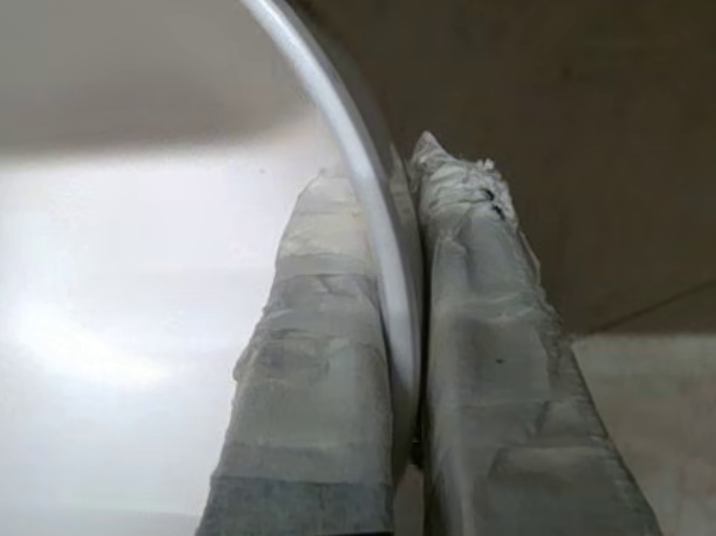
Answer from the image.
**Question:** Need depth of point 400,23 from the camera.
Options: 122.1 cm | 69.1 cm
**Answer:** 69.1 cm

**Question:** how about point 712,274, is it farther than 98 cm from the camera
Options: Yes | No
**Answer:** No

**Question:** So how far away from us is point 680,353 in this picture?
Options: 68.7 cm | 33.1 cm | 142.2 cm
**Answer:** 68.7 cm

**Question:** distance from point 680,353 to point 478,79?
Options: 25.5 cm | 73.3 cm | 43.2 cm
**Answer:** 25.5 cm

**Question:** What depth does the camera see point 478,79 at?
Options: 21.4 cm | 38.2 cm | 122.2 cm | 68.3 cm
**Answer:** 68.3 cm

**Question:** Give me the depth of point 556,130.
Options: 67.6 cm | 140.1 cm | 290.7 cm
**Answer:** 67.6 cm

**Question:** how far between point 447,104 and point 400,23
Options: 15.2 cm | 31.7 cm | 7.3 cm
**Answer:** 7.3 cm

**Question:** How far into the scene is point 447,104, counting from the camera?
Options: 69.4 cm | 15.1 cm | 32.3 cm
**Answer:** 69.4 cm

